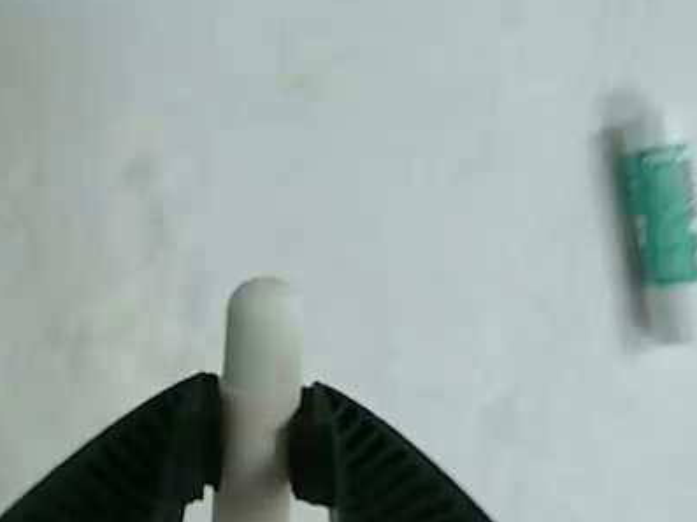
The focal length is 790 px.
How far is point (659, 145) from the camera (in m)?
0.282
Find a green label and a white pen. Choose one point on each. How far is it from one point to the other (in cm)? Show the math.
Green label: pixel (657, 215), depth ≈ 27.6 cm
White pen: pixel (258, 320), depth ≈ 12.9 cm
Offset in the image plane ≈ 13.6 cm
Depth offset = 27.6 - 12.9 = 14.7 cm
Distance = √(offset in the image plane² + depth offset²) = √(13.6² + 14.7²) = 20.0 cm
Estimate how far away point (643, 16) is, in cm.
28.1
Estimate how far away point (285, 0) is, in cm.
26.7
